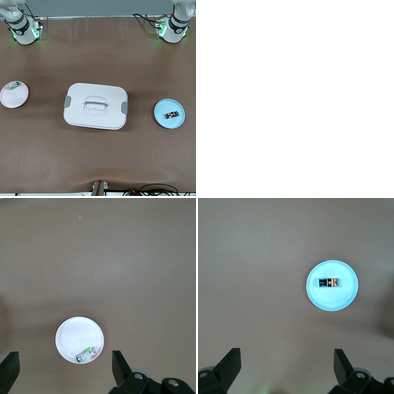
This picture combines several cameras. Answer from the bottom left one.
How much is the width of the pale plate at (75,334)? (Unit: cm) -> 18.6 centimetres or so.
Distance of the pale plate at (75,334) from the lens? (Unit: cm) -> Looks like 61.3 centimetres.
